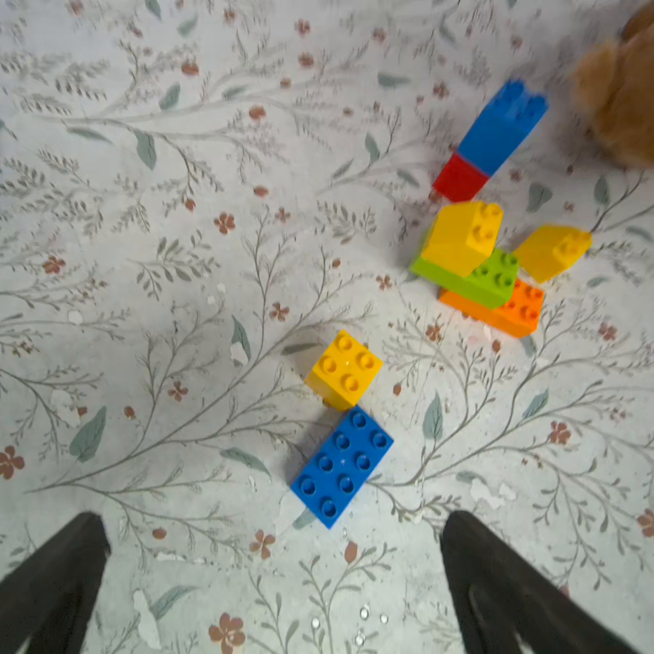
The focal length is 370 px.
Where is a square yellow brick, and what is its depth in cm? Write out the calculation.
Pixel: (346, 369)
Edges: (321, 356), (366, 389)
Apparent span = √((366 − 321)² + (389 − 356)²) = 56 px
True span ≈ 3.2 cm
Depth = focal length × true span / apparent span = 370 × 3.2 / 56 = 21.1 cm
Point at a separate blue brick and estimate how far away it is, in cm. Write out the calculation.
Pixel: (335, 473)
Edges: (309, 508), (375, 421)
Apparent span = √((375 − 309)² + (508 − 421)²) = 109 px
True span ≈ 6.1 cm
Depth = focal length × true span / apparent span = 370 × 6.1 / 109 = 20.7 cm
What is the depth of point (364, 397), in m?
0.246
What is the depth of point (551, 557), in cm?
22.3
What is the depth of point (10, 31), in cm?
32.5
